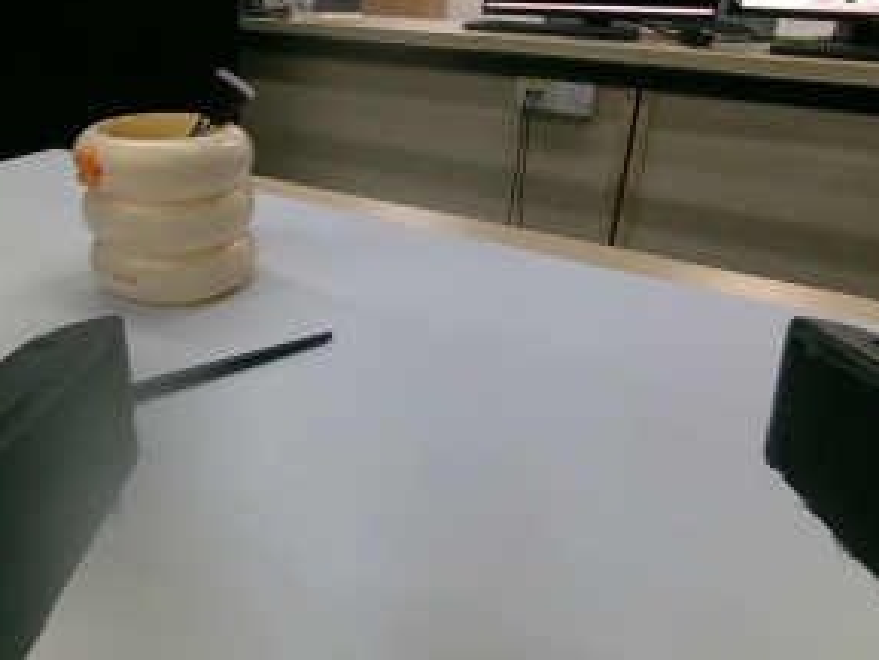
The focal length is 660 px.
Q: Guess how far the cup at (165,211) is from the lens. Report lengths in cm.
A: Approximately 36.7 cm.
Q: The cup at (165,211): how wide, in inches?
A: It's about 3.8 in across.
